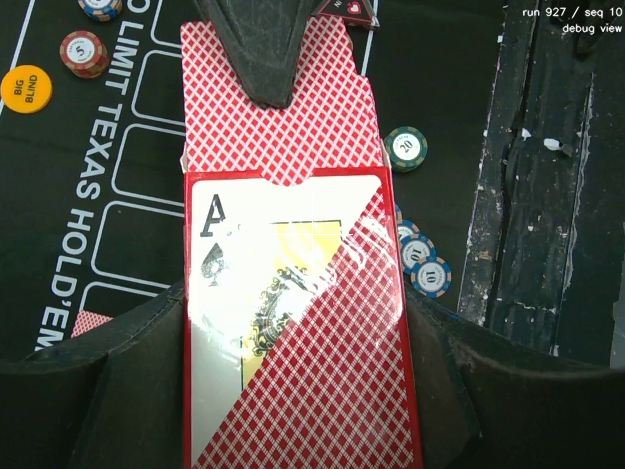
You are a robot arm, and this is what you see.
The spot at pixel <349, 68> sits 13.9 centimeters from the camera.
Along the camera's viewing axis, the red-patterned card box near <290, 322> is 11.0 centimeters out.
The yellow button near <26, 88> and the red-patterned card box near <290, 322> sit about 41.7 centimeters from each other.
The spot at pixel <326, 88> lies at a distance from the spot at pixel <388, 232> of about 5.6 centimeters.
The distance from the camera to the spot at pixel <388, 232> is 11.8 centimeters.
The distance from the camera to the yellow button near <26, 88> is 37.4 centimeters.
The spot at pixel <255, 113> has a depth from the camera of 13.0 centimeters.
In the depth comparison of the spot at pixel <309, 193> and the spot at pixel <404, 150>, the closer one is the spot at pixel <309, 193>.
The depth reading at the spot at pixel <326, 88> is 13.5 centimeters.
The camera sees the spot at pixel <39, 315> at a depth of 35.5 centimeters.
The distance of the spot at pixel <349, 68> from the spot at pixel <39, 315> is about 36.9 centimeters.
